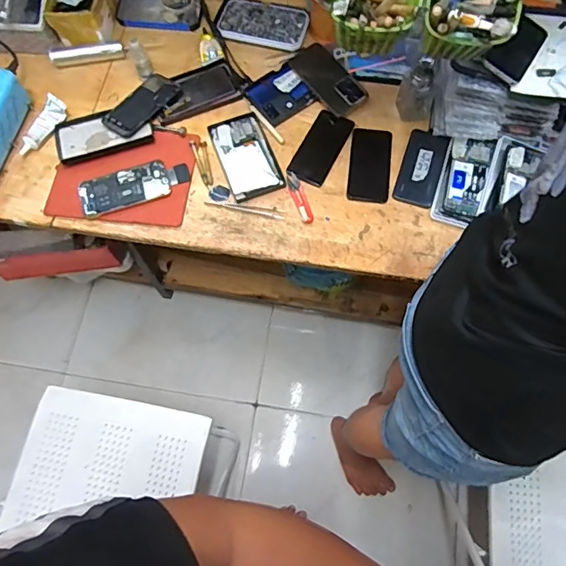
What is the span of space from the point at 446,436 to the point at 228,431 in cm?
86.2

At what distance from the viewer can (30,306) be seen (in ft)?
4.772

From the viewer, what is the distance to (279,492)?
1.300 meters

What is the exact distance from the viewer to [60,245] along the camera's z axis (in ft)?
3.748

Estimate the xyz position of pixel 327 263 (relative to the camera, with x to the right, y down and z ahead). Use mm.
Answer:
(77, -33, 823)

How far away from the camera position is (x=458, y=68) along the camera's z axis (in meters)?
0.781

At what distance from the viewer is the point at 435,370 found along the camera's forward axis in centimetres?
57.6

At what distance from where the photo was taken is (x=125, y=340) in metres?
1.479

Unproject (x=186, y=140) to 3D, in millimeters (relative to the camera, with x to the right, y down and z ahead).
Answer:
(-179, -264, 897)

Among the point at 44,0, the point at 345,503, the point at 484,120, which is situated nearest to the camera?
the point at 484,120

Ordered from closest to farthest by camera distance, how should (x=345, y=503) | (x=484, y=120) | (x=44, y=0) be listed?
(x=484, y=120) < (x=44, y=0) < (x=345, y=503)

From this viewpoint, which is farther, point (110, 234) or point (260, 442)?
point (260, 442)

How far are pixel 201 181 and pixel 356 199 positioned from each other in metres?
0.280

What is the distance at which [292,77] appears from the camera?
0.934 meters

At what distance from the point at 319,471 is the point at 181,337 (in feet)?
1.845

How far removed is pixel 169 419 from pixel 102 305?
2.075 feet

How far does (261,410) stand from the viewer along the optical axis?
1401 millimetres

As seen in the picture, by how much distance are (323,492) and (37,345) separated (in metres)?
0.930

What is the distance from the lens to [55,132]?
0.898 metres

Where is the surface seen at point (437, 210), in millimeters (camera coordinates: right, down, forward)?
(268, -126, 837)

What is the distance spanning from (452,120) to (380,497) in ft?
3.227

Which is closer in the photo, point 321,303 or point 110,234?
point 110,234
